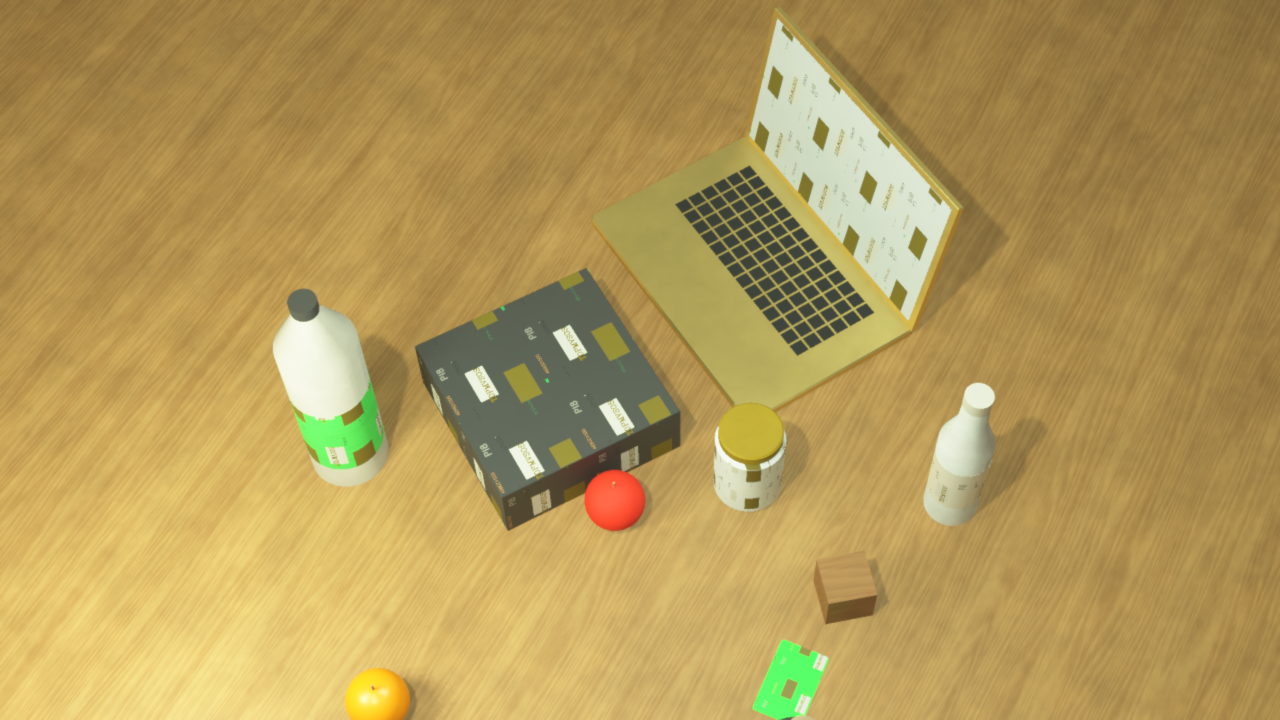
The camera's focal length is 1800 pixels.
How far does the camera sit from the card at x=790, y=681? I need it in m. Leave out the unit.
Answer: 1.91
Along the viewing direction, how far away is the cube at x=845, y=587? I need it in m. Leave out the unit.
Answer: 1.91
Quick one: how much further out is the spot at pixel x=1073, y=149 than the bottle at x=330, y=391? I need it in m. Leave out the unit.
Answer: 0.41
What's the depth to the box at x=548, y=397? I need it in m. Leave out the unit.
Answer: 2.01
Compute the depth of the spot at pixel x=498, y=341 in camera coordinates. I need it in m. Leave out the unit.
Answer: 2.05
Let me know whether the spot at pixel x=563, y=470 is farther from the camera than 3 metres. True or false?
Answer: False.
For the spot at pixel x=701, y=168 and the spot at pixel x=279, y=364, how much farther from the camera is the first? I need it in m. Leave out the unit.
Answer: 0.40
